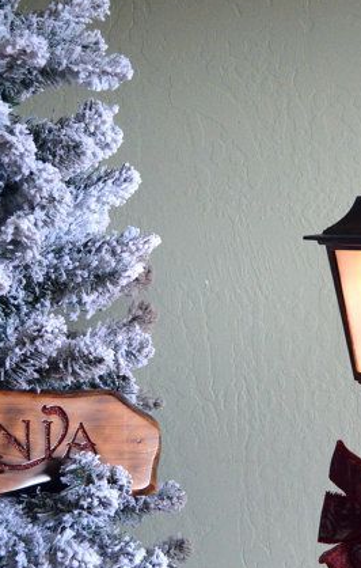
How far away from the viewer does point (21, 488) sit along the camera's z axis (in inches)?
46.0

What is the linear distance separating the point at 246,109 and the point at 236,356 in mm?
357

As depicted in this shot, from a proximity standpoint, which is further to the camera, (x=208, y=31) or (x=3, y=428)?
(x=208, y=31)

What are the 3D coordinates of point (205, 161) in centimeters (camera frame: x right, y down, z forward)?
(4, -18, 153)

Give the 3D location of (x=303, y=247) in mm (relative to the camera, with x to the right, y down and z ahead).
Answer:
(179, -51, 1528)

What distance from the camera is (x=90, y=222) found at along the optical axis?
4.11 ft

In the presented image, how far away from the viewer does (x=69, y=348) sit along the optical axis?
1.19 m

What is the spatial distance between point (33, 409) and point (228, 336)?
43cm

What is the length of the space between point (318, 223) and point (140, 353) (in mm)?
422

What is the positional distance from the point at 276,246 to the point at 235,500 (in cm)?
38

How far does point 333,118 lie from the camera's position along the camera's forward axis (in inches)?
60.6

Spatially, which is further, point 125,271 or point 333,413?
point 333,413

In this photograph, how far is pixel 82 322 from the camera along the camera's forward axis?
57.7 inches

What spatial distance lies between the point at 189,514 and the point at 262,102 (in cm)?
61

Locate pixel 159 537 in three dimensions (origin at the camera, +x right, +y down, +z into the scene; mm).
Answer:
(-31, 370, 1497)

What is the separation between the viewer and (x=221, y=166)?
60.2 inches

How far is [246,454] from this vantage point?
4.97 ft

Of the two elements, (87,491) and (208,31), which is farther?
(208,31)

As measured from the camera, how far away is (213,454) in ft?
4.96

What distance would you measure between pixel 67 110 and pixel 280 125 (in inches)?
12.1

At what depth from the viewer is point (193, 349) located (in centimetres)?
152
